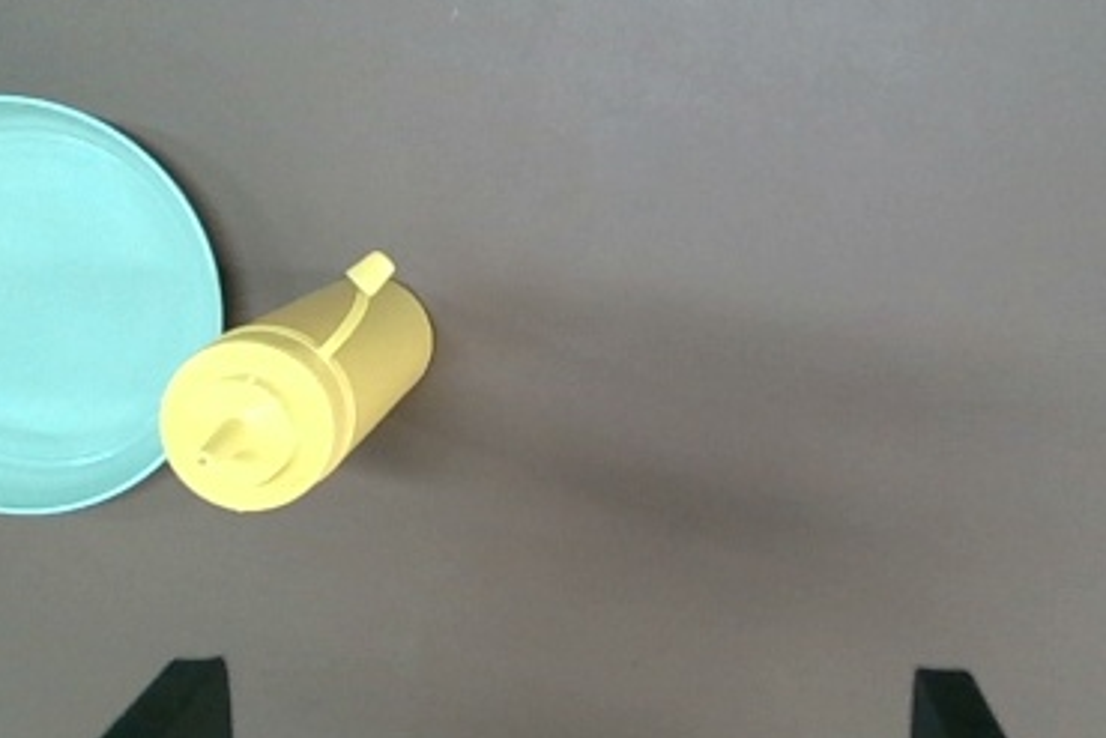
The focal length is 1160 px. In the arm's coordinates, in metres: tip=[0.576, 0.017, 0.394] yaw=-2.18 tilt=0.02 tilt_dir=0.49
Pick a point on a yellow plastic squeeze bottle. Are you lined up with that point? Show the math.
Yellow plastic squeeze bottle: at (276, 401)
Spot straight below the gripper: (641, 306)
Error right in the picture ≈ -0.120 m
Error up in the picture ≈ -0.008 m
Picture right, in the arm's axes = (cos(yaw), sin(yaw)) = (cos(-2.18), sin(-2.18)) = (-0.572, -0.820)
Picture up, in the arm's axes = (-sin(yaw), cos(yaw)) = (0.820, -0.572)
Move = error right × picture right + error up × picture up = -0.120 × (-0.572, -0.820) + (-0.008) × (0.820, -0.572) = (0.062, 0.103) m
Goal = tip + move = (0.576, 0.017) + (0.062, 0.103) = (0.638, 0.120) m
Length of the move = √(0.062² + 0.103²) = 0.120 m
Lined up (within 0.02 m)? 0.120 ≥ 0.02, so no
